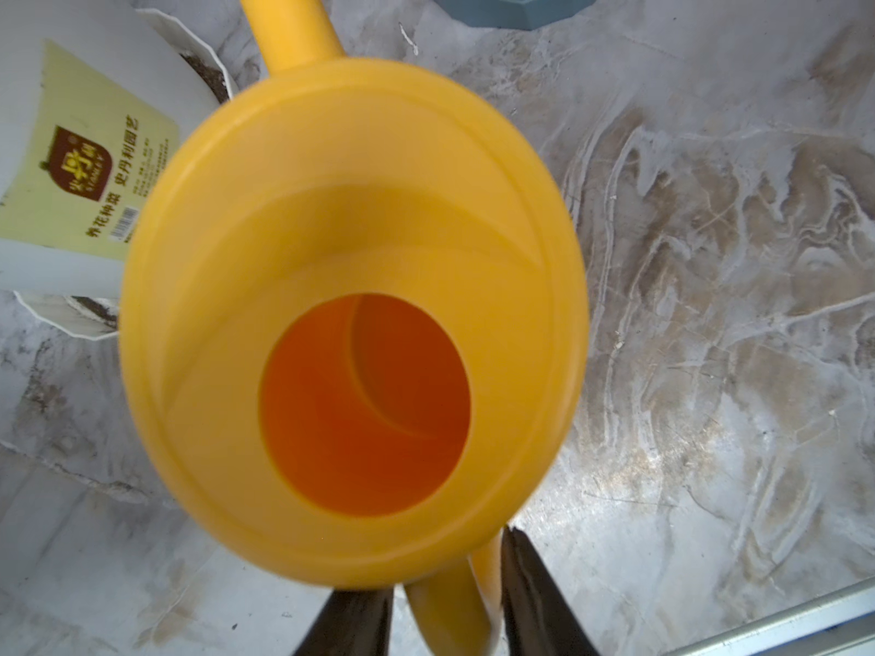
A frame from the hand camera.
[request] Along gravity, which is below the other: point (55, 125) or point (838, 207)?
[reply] point (838, 207)
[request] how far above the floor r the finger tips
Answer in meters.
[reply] 0.087
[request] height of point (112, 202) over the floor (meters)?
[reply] 0.061
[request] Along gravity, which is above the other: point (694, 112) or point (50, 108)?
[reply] point (50, 108)
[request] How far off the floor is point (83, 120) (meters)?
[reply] 0.078
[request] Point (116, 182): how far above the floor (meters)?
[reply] 0.063
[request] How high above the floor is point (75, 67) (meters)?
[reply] 0.081
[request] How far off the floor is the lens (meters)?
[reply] 0.182
